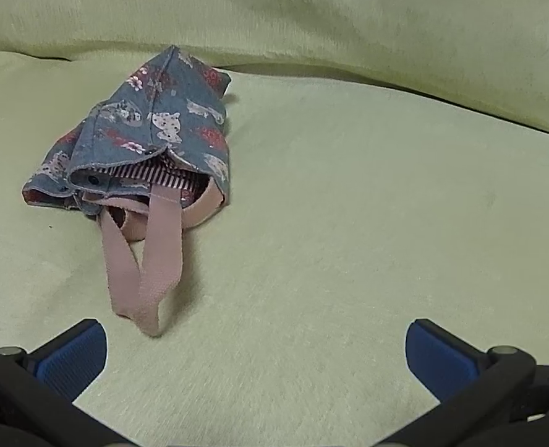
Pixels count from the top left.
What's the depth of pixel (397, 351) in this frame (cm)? 28.6 centimetres
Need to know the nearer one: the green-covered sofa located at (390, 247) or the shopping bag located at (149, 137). The green-covered sofa
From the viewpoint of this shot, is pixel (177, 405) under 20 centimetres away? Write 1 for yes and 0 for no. 0
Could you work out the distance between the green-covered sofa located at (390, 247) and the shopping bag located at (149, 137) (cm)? 25.3 centimetres
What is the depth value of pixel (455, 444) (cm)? 6.2 centimetres
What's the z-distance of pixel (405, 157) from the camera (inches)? 19.0 inches
